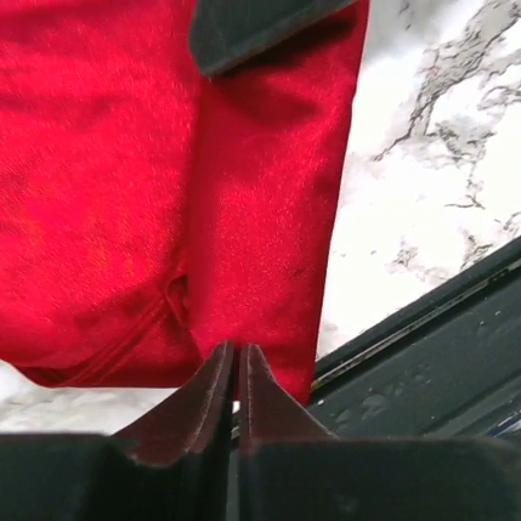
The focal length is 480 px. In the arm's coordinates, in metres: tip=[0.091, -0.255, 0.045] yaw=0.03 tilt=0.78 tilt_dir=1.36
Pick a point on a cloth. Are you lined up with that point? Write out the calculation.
Cloth: at (111, 211)
Spot straight below the gripper: (229, 346)
Gap right in the picture ≈ -0.039 m
Gap up in the picture ≈ 0.046 m
Picture right, in the arm's axes = (cos(yaw), sin(yaw)) = (cos(0.03), sin(0.03)) = (1.000, 0.030)
Picture up, in the arm's axes = (-sin(yaw), cos(yaw)) = (-0.030, 1.000)
Move = gap right × picture right + gap up × picture up = -0.039 × (1.000, 0.030) + 0.046 × (-0.030, 1.000) = (-0.040, 0.045) m
New position = tip + move = (0.091, -0.255) + (-0.040, 0.045) = (0.051, -0.210) m
Distance to move = √((-0.040)² + 0.045²) = 0.060 m
Lined up (within 0.02 m)? 0.060 ≥ 0.02, so no
